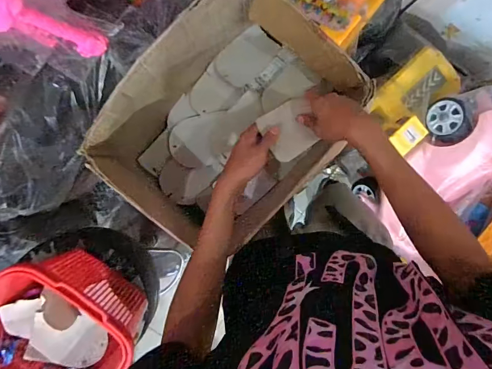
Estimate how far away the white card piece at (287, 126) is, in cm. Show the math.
Edges: (258, 130), (308, 101)
Actual size: about 10.5 cm
Size in pixels = sqrt((308 - 258)^2 + (130 - 101)^2) = 58 px
Focal length: about 350 px
Depth = focal length * actual size / size in pixels = 350 * 10.5 / 58 = 63.4 cm
